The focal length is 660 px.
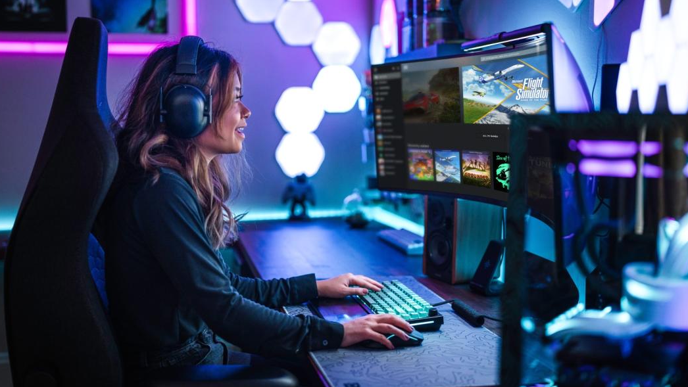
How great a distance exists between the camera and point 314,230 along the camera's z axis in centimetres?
249

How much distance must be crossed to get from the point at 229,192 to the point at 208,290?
48cm

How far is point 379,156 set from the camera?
1.90 m

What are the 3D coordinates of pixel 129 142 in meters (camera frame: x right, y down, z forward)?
(-0.42, -0.10, 1.27)

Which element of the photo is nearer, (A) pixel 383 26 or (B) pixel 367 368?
(B) pixel 367 368

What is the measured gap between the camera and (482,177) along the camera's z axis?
5.03 ft

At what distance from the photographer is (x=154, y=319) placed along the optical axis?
3.91 feet

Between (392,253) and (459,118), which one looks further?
(392,253)

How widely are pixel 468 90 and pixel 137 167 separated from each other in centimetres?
79

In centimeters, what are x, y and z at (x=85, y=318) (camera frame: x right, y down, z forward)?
(-41, 20, 104)

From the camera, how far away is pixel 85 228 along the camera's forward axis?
1.04 metres

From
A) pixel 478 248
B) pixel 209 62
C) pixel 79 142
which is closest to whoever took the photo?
pixel 79 142

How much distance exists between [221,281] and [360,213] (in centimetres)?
141

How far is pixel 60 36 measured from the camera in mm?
2660

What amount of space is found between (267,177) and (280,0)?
0.76 metres

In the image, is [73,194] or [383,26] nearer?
[73,194]

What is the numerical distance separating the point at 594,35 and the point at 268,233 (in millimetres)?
1427

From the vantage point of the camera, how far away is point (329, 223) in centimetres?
272

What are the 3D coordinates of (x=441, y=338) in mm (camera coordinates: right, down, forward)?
(171, 256, 1156)

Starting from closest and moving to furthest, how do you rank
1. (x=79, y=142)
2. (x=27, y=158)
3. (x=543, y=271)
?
1. (x=543, y=271)
2. (x=79, y=142)
3. (x=27, y=158)

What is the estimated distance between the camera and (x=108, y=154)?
3.40ft

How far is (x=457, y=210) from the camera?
5.27 ft

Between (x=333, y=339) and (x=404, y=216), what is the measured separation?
1470 mm
